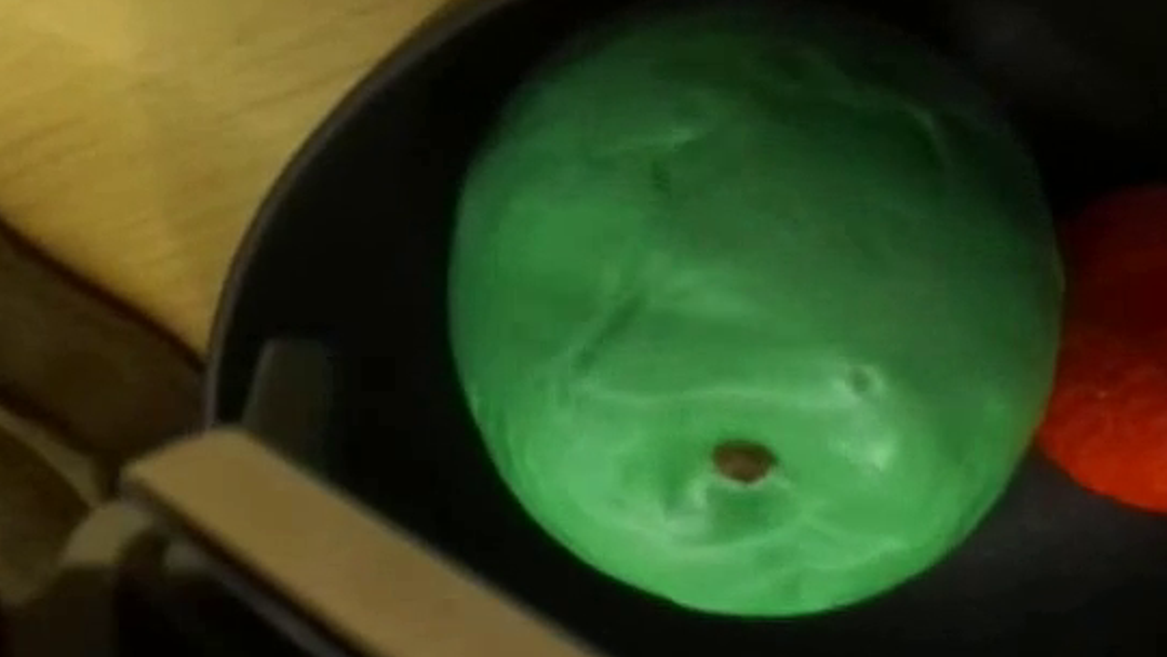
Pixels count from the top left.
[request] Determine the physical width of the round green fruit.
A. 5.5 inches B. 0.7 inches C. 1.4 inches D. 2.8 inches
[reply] D
